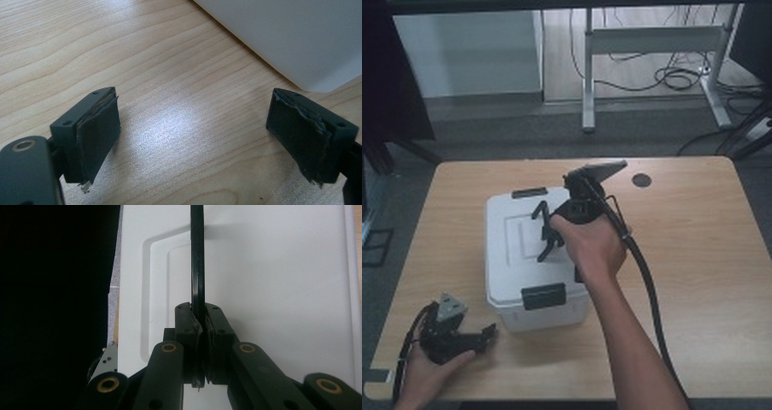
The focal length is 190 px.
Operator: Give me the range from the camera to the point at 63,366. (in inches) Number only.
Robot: 34.7
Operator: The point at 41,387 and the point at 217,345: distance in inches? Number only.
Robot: 41.6
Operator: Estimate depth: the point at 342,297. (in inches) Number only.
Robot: 5.4
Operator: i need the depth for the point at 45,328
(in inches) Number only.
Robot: 32.4
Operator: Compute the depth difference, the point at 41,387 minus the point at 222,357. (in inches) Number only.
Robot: 29.9
